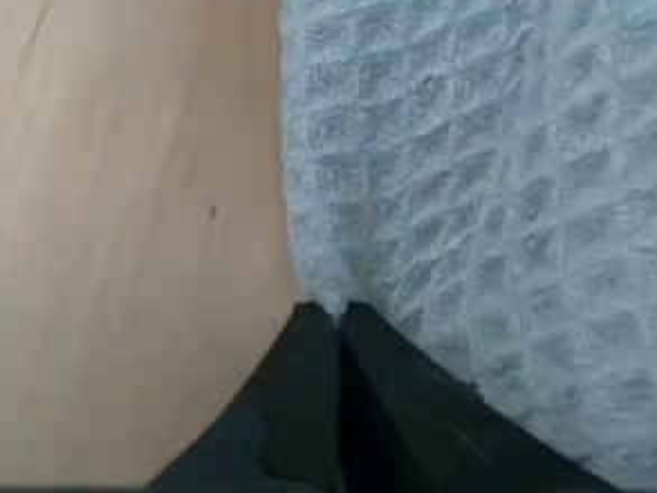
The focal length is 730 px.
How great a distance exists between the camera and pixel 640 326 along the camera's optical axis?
0.322 feet

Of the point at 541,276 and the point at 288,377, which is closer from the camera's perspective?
the point at 288,377

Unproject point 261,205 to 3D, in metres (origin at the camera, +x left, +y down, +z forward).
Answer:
(0.010, -0.006, 0.107)

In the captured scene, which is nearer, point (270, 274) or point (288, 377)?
point (288, 377)

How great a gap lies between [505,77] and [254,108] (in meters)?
0.039

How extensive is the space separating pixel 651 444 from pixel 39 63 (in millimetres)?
101

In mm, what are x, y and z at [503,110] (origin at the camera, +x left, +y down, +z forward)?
(-26, -21, 112)

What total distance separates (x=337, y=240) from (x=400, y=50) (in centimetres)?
3.3

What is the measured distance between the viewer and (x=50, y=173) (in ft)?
0.343

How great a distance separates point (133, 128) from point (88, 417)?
0.042 meters

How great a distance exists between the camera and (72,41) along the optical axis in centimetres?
10.9

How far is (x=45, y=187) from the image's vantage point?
104 mm

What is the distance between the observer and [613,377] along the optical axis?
0.323ft

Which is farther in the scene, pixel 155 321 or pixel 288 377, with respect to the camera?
pixel 155 321

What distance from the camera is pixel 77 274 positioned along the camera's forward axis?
0.102 m

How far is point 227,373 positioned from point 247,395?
0.084 feet

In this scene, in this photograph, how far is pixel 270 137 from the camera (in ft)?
0.360

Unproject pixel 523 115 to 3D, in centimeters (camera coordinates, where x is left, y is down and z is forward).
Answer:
(-2.9, -2.0, 11.1)

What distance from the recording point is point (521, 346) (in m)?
0.103

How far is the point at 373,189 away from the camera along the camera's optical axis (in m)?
0.111
